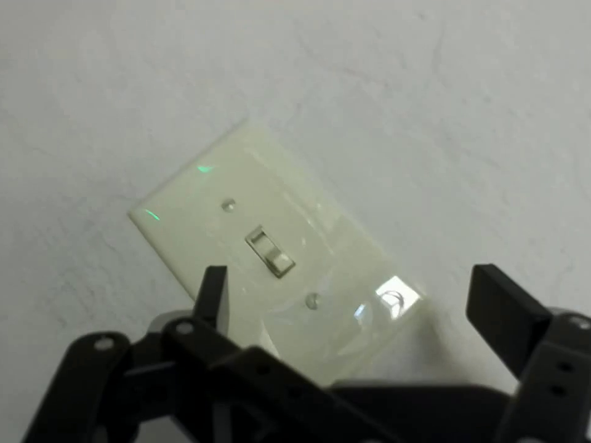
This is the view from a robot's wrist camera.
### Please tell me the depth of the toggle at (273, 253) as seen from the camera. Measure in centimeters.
20.4

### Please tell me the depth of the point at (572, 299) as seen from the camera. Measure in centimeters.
19.4

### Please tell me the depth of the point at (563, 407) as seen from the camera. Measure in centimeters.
8.3

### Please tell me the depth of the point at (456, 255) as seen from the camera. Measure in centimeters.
20.2

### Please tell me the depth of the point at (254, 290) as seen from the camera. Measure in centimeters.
20.0

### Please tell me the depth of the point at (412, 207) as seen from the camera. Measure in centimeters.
21.1

